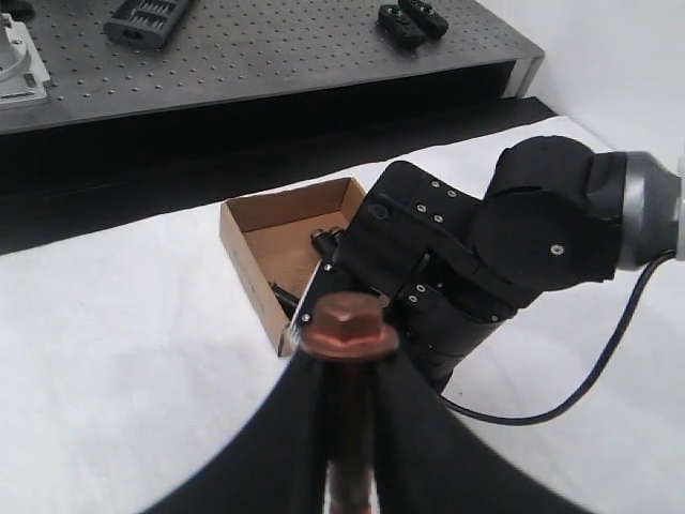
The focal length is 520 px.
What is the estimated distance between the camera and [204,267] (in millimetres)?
516

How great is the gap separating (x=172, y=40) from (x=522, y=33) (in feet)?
1.906

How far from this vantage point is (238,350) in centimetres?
46.2

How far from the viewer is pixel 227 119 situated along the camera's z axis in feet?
2.113

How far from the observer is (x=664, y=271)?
2.140 ft

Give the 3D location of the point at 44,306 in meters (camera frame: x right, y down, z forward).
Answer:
(-0.250, 0.059, 0.455)

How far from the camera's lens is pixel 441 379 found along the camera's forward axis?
0.337 m

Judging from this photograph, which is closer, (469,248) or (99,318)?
(469,248)

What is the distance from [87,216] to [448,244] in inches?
16.06

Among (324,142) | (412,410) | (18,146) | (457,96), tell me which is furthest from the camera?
(457,96)

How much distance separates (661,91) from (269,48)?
546 millimetres

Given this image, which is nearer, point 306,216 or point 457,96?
point 306,216

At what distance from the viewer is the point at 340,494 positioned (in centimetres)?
10.9

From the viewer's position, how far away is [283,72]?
0.688m

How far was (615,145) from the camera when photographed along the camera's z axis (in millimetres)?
810

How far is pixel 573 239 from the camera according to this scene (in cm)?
24.7

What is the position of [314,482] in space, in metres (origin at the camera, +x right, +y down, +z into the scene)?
(-0.003, 0.039, 0.084)

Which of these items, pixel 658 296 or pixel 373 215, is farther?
pixel 658 296

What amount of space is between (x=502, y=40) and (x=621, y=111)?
22.5cm

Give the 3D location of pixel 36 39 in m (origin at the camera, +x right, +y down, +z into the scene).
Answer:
(-0.356, -0.238, 0.631)

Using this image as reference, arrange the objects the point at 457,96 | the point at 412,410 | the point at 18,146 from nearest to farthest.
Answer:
1. the point at 412,410
2. the point at 18,146
3. the point at 457,96

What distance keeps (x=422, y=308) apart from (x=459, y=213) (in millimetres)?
57

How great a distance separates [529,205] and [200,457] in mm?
304
